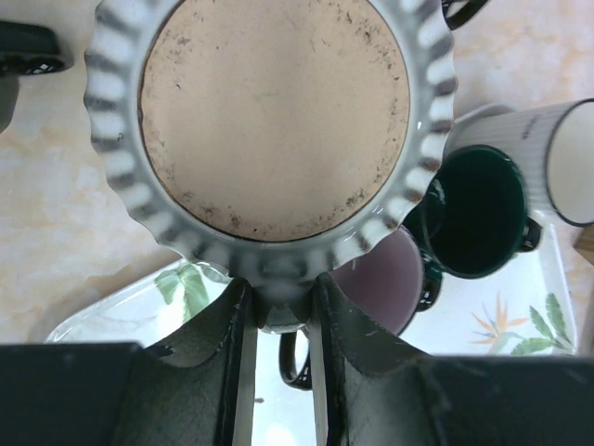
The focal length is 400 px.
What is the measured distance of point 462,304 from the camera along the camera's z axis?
38.7 cm

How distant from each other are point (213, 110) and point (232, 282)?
50mm

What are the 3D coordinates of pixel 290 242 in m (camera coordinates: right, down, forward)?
(-0.002, 0.005, 0.108)

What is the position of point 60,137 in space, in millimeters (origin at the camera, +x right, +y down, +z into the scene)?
(-154, -56, 254)

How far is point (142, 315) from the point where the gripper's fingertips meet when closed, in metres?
0.179

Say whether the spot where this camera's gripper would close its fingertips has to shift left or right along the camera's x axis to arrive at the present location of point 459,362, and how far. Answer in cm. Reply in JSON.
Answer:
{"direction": "right", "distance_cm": 1.9}

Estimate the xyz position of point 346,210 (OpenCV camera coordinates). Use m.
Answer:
(0.013, -0.003, 0.107)

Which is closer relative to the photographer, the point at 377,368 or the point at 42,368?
the point at 42,368

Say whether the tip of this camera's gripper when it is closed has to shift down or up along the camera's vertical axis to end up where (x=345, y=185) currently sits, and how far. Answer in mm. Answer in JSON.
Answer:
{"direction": "up", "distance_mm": 29}

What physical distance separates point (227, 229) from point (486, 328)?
1.237 feet

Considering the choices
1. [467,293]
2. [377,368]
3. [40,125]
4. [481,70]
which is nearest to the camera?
[377,368]

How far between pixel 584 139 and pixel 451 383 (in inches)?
13.99

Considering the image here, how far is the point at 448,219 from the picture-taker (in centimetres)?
34.0

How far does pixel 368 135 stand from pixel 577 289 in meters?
0.466

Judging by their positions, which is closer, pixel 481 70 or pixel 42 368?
pixel 42 368

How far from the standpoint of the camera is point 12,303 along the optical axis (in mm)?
258

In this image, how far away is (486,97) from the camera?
1.213ft

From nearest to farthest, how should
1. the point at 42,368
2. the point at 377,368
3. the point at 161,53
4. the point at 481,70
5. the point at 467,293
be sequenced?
the point at 42,368
the point at 377,368
the point at 161,53
the point at 481,70
the point at 467,293

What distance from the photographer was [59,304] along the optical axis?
26.8 centimetres

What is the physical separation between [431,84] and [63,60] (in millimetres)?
221

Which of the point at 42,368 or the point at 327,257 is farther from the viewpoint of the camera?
the point at 327,257

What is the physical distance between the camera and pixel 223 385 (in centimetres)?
6.7

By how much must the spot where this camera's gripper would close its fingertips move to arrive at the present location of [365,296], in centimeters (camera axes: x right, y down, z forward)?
(4.9, 2.9, 11.6)

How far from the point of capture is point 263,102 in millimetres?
100

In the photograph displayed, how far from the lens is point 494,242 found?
292mm

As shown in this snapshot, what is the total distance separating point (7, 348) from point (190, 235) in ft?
0.242

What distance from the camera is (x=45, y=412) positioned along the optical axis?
30 millimetres
